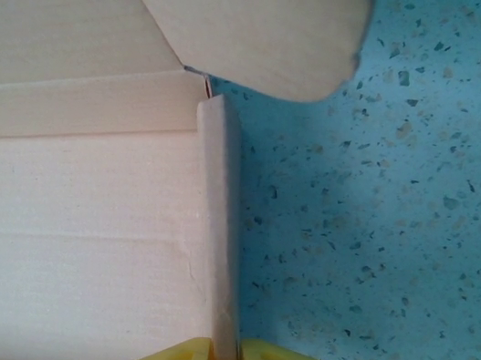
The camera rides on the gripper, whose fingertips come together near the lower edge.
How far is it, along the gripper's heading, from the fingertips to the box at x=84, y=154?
59mm or so.
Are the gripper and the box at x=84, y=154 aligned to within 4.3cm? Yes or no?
No
